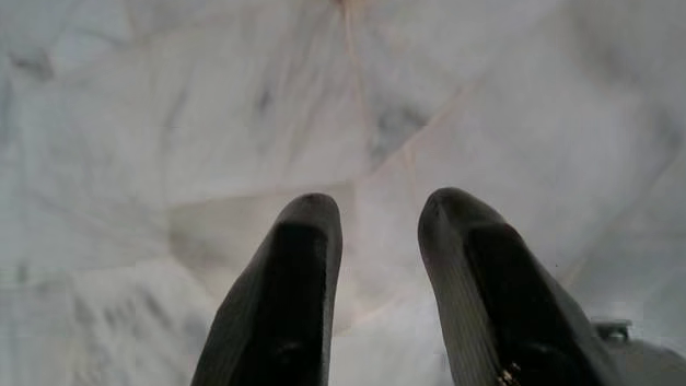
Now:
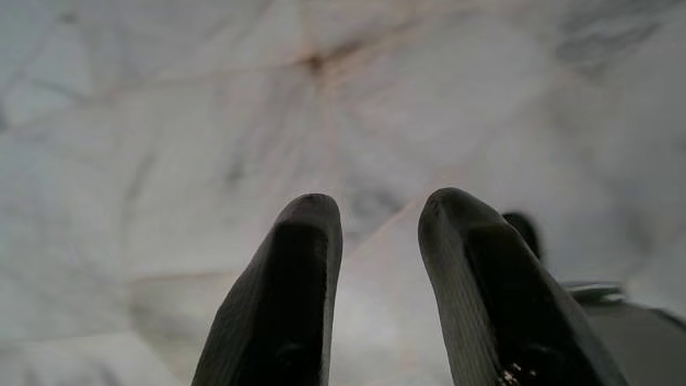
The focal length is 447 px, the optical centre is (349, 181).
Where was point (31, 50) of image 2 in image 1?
[72, 0]
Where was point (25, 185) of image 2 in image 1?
[70, 126]
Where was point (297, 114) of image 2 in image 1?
[322, 39]
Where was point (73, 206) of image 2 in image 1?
[114, 143]
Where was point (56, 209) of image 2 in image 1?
[98, 147]
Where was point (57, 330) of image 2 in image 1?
[102, 261]
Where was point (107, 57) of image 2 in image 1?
[142, 1]
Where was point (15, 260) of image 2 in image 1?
[63, 197]
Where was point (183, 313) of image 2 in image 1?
[218, 238]
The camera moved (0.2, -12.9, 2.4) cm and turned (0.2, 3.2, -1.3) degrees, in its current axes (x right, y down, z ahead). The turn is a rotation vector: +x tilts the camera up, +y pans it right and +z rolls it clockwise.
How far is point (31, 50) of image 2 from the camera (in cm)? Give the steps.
Same point in image 1: (72, 0)
Lens distortion: small
Corrected for the turn = (72, 0) rotated by (-0.2, -3.2, 1.3) degrees = (41, -12)
Parallax in y = -12 - 50 = -62 px
Pixels from centre = -12 - 181 = -193 px
Depth = (focal length * move down - pixels from centre * move ahead) / parallax = (447 * (-12.9) - (-193) * 2.4) / (-62) = (-5766.3 - (-463.2)) / (-62) = -5303.1 / (-62) = 85.5 cm
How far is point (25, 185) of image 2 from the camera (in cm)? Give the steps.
Same point in image 1: (70, 126)
Lens distortion: small
Corrected for the turn = (70, 126) rotated by (-0.2, -3.2, 1.3) degrees = (36, 119)
Parallax in y = 119 - 185 = -66 px
Pixels from centre = 119 - 181 = -62 px
Depth = (focal length * move down - pixels from centre * move ahead) / parallax = (447 * (-12.9) - (-62) * 2.4) / (-66) = (-5766.3 - (-148.8)) / (-66) = -5617.5 / (-66) = 85.1 cm
